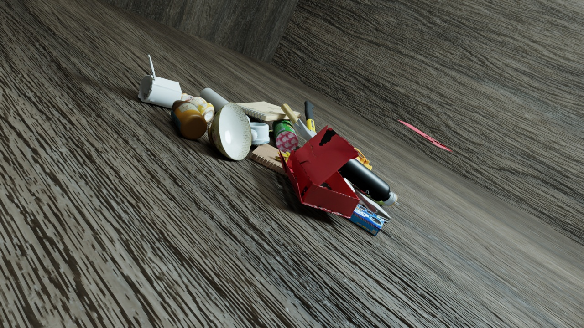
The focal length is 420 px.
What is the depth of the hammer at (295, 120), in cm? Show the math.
Edge pixels: (281, 104), (338, 168)
Actual size across the line of sight ≈ 27.6 cm
Size in pixels = √((338 − 281)² + (168 − 104)²) = 86 px
Depth = focal length × actual size ÷ size in pixels = 420 × 27.6 ÷ 86 = 134.8 cm
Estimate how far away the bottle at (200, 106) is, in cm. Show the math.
Edge pixels: (182, 93), (212, 119)
Actual size across the line of sight ≈ 11.4 cm
Size in pixels = √((212 − 182)² + (119 − 93)²) = 40 px
Depth = focal length × actual size ÷ size in pixels = 420 × 11.4 ÷ 40 = 119.7 cm
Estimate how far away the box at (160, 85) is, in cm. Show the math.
Edge pixels: (150, 55), (138, 97)
Actual size across the line of sight ≈ 11.9 cm
Size in pixels = √((150 − 138)² + (97 − 55)²) = 44 px
Depth = focal length × actual size ÷ size in pixels = 420 × 11.9 ÷ 44 = 113.6 cm
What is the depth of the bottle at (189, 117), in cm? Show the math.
Edge pixels: (176, 100), (199, 138)
Actual size across the line of sight ≈ 11.3 cm
Size in pixels = √((199 − 176)² + (138 − 100)²) = 44 px
Depth = focal length × actual size ÷ size in pixels = 420 × 11.3 ÷ 44 = 107.9 cm
